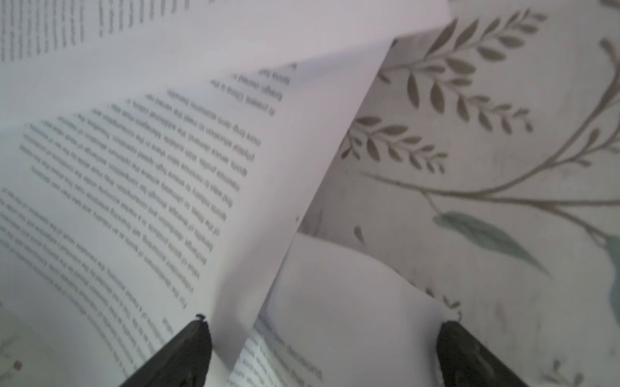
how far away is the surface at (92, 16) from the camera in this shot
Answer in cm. 13.6 centimeters
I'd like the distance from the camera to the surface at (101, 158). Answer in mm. 138 millimeters
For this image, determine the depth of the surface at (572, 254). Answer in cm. 8.4 centimeters
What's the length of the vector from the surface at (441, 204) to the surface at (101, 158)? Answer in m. 0.163 meters
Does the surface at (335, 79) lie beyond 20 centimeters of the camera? Nope
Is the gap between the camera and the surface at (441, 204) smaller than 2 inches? Nope
